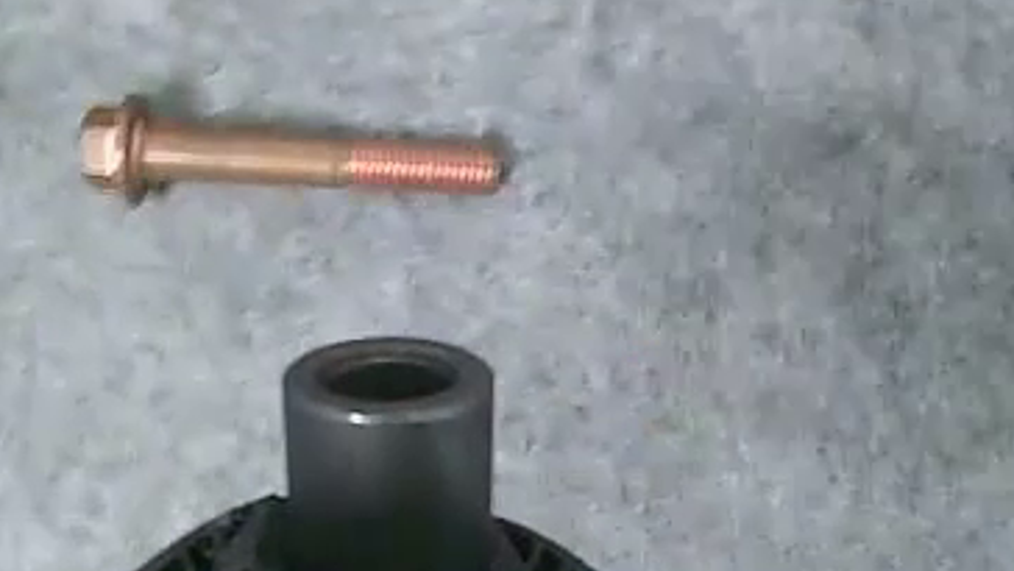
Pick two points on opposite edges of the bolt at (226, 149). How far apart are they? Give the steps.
Physical size ≈ 7.4 cm
Edges: (82, 149), (494, 149)
Size in pixels = 494 - 82 = 412 px
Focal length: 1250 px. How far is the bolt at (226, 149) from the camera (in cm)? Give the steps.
Distance from the camera = focal length × physical size / size in pixels = 1250 × 7.4 / 412 = 22.5 cm
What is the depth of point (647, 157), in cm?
23.3
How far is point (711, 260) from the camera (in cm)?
23.2
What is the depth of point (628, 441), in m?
0.233
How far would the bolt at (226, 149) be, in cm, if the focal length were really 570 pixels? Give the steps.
Distance from the camera = focal length × physical size / size in pixels = 570 × 7.4 / 412 = 10.2 cm
